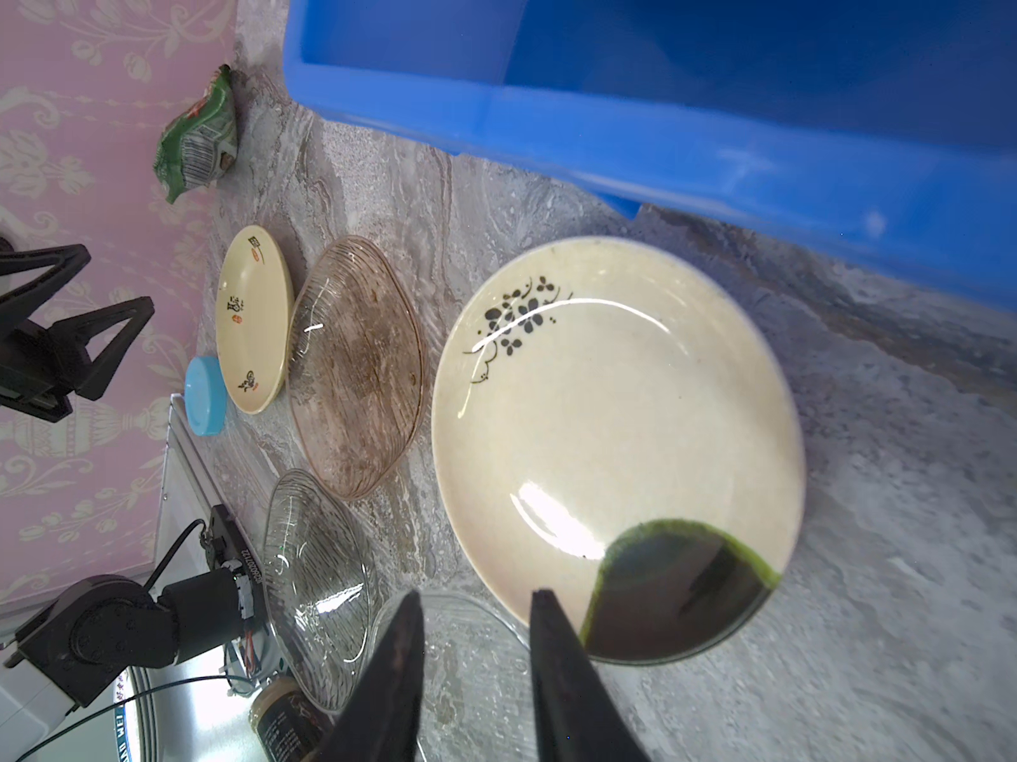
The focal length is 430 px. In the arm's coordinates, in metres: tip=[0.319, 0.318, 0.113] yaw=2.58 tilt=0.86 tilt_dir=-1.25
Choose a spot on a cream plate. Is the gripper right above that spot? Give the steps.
Cream plate: at (618, 437)
Where the gripper would land: (470, 616)
Error right in the image ≈ -0.006 m, after correcting for the viewing angle (in raw pixels, the point is right of the landing spot)
Error up in the image ≈ 0.028 m
Image right, in the arm's axes = (cos(yaw), sin(yaw)) = (cos(2.58), sin(2.58)) = (-0.846, 0.533)
Image up, in the arm's axes = (-sin(yaw), cos(yaw)) = (-0.533, -0.846)
Move = error right × image right + error up × image up = -0.006 × (-0.846, 0.533) + 0.028 × (-0.533, -0.846) = (-0.010, -0.027) m
New position = tip + move = (0.319, 0.318) + (-0.010, -0.027) = (0.309, 0.291) m
Length of the move = √((-0.010)² + (-0.027)²) = 0.029 m
Lined up (within 0.02 m)? 0.029 ≥ 0.02, so no
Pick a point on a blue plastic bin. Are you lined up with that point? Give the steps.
Blue plastic bin: at (821, 136)
Where the gripper would land: (470, 616)
Error right in the image ≈ 0.062 m
Error up in the image ≈ 0.076 m
Image right, in the arm's axes = (cos(yaw), sin(yaw)) = (cos(2.58), sin(2.58)) = (-0.846, 0.533)
Image up, in the arm's axes = (-sin(yaw), cos(yaw)) = (-0.533, -0.846)
Move = error right × image right + error up × image up = 0.062 × (-0.846, 0.533) + 0.076 × (-0.533, -0.846) = (-0.093, -0.031) m
New position = tip + move = (0.319, 0.318) + (-0.093, -0.031) = (0.226, 0.287) m
Length of the move = √((-0.093)² + (-0.031)²) = 0.098 m
Lined up (within 0.02 m)? 0.098 ≥ 0.02, so no
